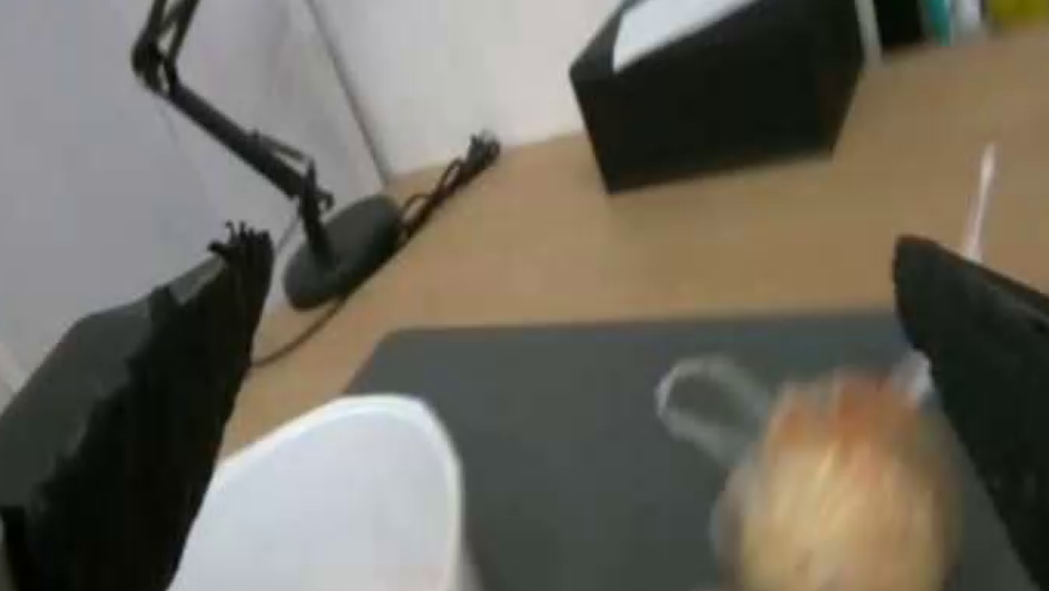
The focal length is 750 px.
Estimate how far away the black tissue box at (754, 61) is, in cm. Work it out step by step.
Actual span ≈ 23.1 cm
Edge pixels: (581, 113), (859, 30)
Apparent span = √((859 - 581)² + (113 - 30)²) = 290 px
Depth = focal length · actual span / apparent span = 750 · 23.1 / 290 = 59.7 cm
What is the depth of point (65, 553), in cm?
7.8
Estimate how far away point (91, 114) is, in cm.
106.5
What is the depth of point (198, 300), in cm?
10.5
